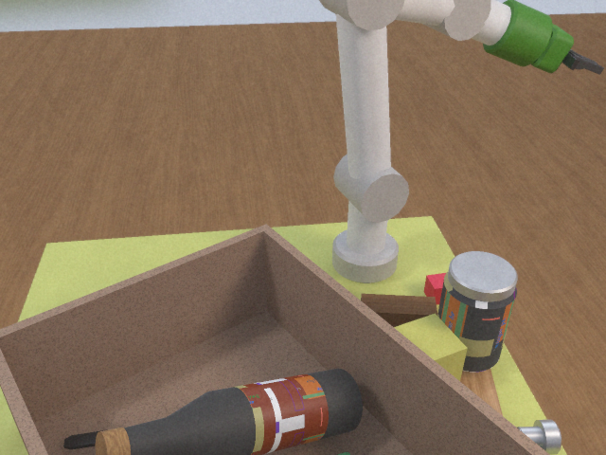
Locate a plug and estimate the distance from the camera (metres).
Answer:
(80, 441), 0.571 metres

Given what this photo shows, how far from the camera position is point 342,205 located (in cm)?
255.2

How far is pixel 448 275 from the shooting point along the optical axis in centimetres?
62.2

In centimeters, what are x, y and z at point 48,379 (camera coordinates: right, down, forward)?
(-24.4, 14.6, 58.0)

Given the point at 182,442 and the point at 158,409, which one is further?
the point at 158,409

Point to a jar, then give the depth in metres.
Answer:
[478, 305], 0.596 metres

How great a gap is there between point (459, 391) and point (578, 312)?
172.9 centimetres

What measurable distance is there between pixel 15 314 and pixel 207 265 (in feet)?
5.28

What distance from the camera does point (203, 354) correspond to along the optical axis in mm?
670

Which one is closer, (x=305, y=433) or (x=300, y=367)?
(x=305, y=433)

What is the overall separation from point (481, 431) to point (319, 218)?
200.6 cm

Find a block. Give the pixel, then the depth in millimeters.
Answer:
[400,307], 707 millimeters

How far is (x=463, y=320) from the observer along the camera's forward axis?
612 mm

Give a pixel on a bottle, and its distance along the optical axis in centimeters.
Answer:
[247,419], 49.1 centimeters

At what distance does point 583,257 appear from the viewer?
226.1 centimetres

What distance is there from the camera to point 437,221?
2456 millimetres

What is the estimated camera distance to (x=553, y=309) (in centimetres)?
202.1

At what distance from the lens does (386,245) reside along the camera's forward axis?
2.583ft

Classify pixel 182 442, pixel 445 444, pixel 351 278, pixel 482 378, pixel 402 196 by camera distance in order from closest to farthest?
pixel 182 442 < pixel 445 444 < pixel 482 378 < pixel 402 196 < pixel 351 278

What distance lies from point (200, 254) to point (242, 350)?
0.13 meters

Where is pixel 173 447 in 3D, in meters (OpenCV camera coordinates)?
(-0.100, 0.170, 0.467)
